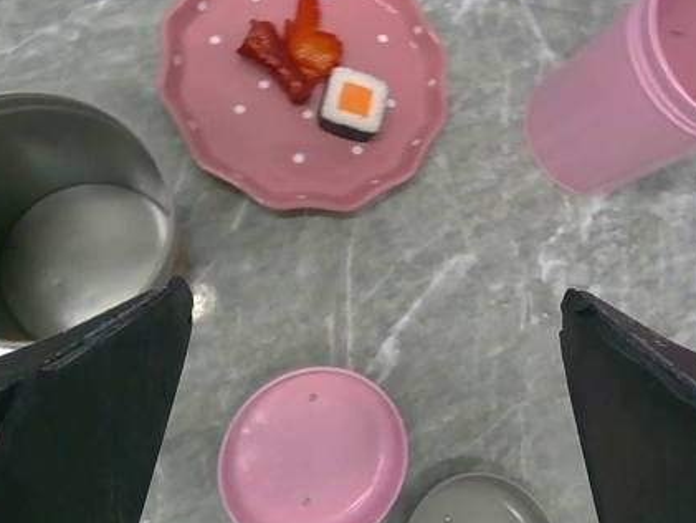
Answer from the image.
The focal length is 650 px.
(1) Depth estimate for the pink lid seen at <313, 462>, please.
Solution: 41.4 centimetres
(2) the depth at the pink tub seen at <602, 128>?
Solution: 40.5 centimetres
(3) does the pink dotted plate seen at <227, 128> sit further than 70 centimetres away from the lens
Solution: no
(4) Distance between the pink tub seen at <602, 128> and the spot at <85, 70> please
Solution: 33.9 centimetres
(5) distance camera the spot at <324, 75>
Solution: 43.9 centimetres
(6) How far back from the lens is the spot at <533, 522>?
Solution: 43.3 centimetres
